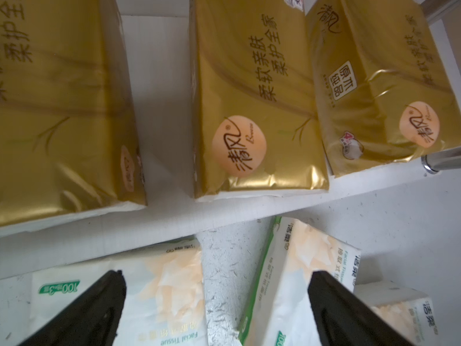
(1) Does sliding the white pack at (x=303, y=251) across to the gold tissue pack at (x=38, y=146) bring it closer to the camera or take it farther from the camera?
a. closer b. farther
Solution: a. closer
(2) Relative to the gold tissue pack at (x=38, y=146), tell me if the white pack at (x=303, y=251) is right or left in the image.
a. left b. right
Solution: b. right
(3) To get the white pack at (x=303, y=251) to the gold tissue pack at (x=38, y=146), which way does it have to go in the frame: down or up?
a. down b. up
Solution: b. up
